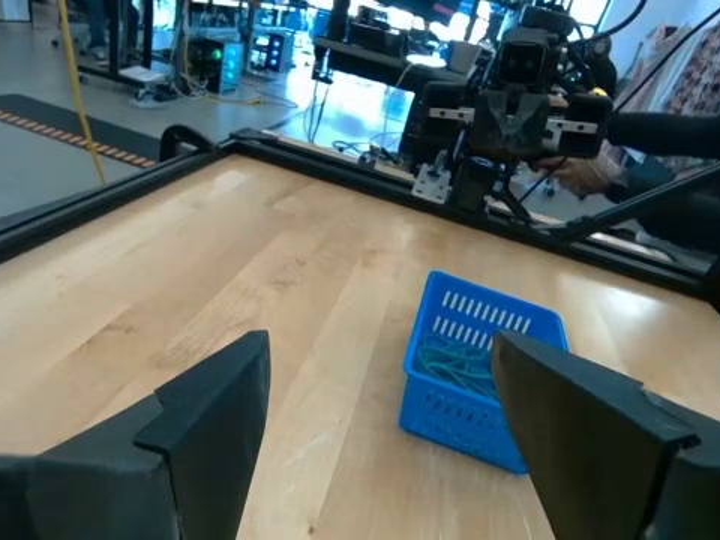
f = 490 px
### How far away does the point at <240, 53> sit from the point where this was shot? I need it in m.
Maybe 4.707 m.

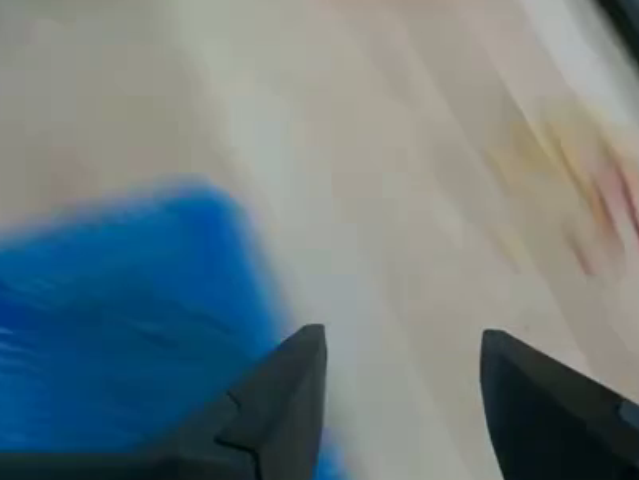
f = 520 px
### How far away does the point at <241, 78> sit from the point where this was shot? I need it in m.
Maybe 0.307 m.

